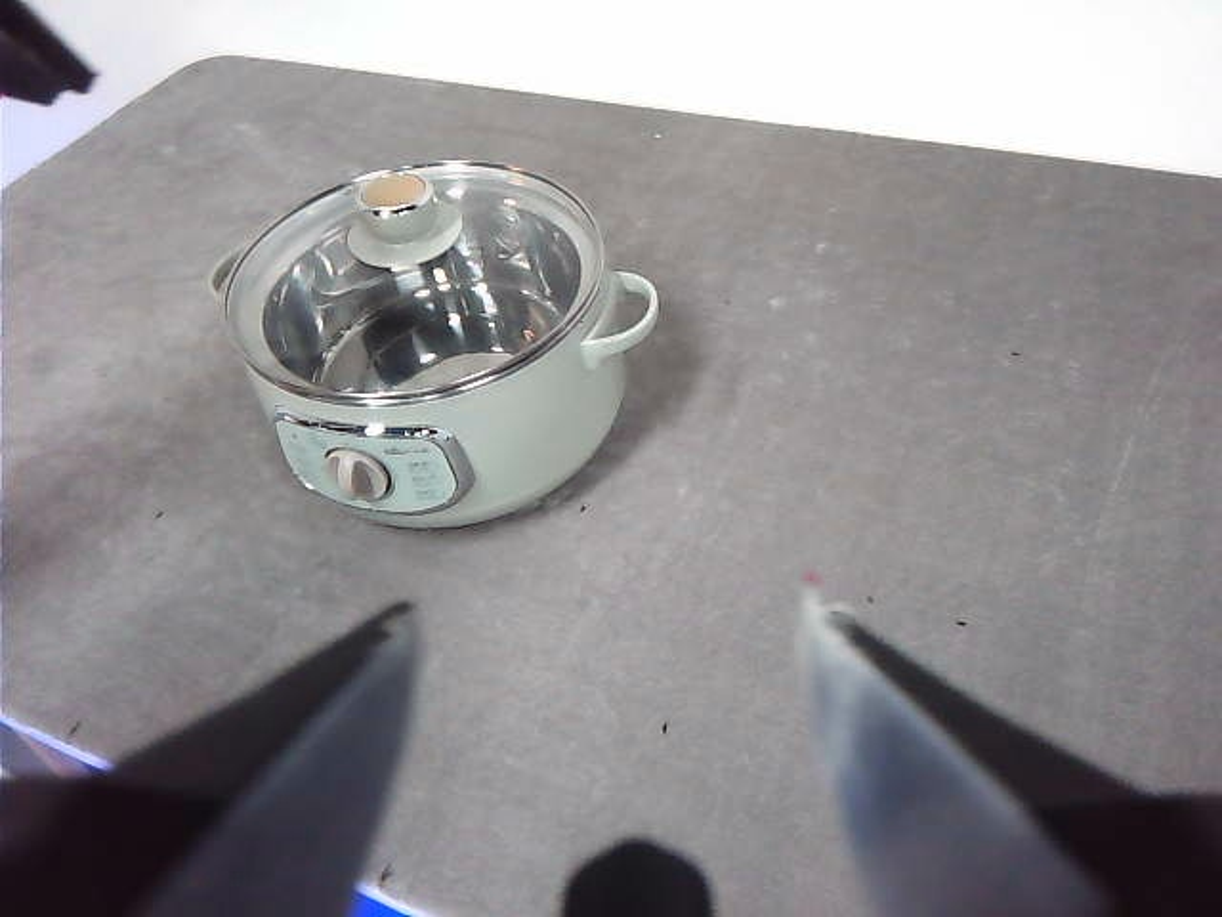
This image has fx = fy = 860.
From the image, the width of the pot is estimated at 22.1 centimetres.
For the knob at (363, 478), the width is 3.3 centimetres.
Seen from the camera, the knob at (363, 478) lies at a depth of 50.0 centimetres.
